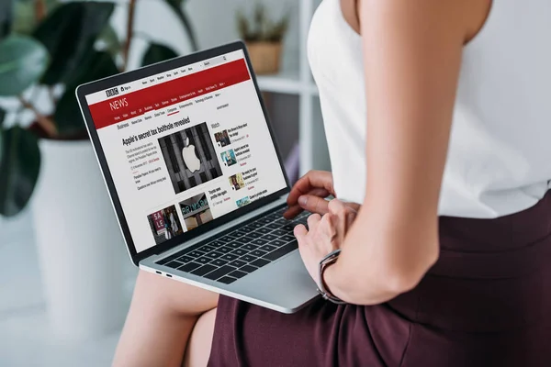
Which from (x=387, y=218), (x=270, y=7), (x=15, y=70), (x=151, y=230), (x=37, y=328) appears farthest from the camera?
(x=270, y=7)

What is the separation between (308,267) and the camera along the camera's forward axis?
0.88m

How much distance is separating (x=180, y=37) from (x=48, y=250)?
1.13 meters

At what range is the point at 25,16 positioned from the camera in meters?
1.91

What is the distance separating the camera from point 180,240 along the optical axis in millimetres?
1111

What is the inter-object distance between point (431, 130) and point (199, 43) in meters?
2.10

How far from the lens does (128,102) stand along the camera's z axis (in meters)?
1.08

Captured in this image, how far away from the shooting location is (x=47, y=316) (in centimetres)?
211

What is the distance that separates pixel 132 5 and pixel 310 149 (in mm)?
672

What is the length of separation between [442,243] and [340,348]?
0.59ft

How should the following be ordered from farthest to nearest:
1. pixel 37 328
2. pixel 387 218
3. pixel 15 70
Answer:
pixel 37 328 → pixel 15 70 → pixel 387 218

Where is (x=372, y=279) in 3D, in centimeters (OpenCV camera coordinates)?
(10, 10, 73)

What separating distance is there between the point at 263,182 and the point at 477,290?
513 mm

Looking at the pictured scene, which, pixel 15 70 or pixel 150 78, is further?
pixel 15 70

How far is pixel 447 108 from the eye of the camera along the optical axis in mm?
664

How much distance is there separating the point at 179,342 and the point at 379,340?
1.22 ft

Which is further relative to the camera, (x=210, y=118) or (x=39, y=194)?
(x=39, y=194)

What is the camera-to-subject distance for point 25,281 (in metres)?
2.33

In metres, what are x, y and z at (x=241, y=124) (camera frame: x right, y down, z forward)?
(-0.06, -0.10, 1.20)

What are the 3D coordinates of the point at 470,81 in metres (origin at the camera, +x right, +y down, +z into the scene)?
(0.20, -0.11, 0.74)

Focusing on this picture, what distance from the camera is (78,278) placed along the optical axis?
6.36 ft

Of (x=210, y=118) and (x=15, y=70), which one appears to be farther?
(x=15, y=70)

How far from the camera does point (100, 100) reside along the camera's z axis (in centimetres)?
106
